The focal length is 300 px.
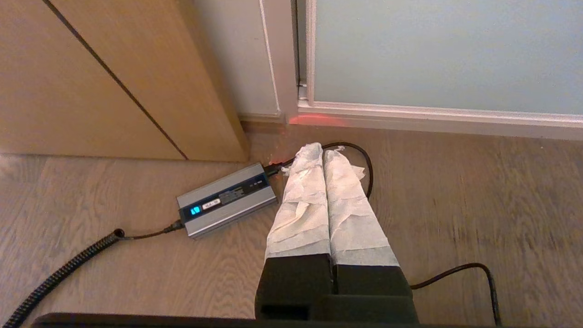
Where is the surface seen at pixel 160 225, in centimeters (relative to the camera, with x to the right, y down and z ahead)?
(-34.1, 15.9, 77.1)

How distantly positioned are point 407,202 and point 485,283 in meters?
0.243

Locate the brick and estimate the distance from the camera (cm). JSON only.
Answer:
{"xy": [226, 200], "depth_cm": 72.9}

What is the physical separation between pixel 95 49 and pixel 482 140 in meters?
0.902

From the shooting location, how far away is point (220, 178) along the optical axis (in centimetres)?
74.9

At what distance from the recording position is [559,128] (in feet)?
2.523

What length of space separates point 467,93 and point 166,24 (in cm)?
66.7

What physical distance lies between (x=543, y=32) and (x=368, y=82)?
0.323m

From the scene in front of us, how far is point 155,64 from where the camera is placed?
1.539 feet

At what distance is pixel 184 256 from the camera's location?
0.736 m

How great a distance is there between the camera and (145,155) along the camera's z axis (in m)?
0.796

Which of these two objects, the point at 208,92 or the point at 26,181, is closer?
the point at 208,92

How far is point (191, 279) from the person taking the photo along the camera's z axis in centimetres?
71.3

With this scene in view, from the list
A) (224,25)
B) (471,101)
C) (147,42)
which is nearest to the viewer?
(147,42)

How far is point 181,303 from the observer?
694 millimetres

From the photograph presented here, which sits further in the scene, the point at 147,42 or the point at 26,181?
the point at 26,181

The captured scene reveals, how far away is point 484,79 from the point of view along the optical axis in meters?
0.665

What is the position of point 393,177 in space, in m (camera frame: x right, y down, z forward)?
(0.266, 0.034, 0.784)
